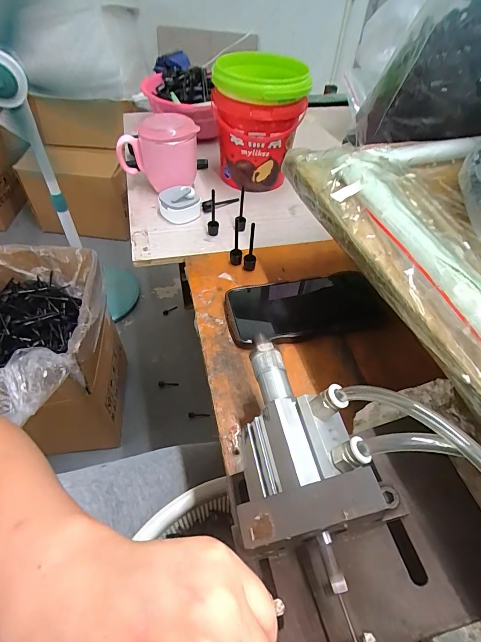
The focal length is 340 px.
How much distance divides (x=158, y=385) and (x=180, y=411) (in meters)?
0.119

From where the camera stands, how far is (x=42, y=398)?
0.615 m

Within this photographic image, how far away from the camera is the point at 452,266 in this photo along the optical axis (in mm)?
204

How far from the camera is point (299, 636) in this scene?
0.636 feet

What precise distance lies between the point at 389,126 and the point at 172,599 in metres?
0.480

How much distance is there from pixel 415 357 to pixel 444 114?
0.263m

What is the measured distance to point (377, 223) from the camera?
0.251 meters

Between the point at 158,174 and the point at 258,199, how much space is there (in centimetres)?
15.7

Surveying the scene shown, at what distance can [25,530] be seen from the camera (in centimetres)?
15.9

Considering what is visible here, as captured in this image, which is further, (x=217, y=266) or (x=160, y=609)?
(x=217, y=266)

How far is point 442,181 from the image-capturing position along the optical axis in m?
0.313

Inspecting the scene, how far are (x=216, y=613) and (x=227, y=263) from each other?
35.6cm

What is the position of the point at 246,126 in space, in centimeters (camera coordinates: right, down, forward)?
(0.8, -26.4, 46.8)

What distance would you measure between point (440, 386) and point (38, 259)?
893mm

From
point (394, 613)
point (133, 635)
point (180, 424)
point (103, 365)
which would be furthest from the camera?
point (180, 424)

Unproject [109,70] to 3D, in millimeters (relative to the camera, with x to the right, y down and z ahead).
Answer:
(-507, -966, 1331)

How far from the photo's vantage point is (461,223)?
269mm

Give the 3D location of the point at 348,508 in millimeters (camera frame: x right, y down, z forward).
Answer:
(51, 88, 162)

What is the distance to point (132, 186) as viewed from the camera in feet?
1.798

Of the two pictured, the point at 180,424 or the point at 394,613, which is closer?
the point at 394,613

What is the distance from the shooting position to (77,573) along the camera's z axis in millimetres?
138

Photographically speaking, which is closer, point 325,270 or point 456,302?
point 456,302

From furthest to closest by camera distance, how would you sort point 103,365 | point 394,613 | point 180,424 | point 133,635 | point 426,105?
point 180,424 → point 103,365 → point 426,105 → point 394,613 → point 133,635
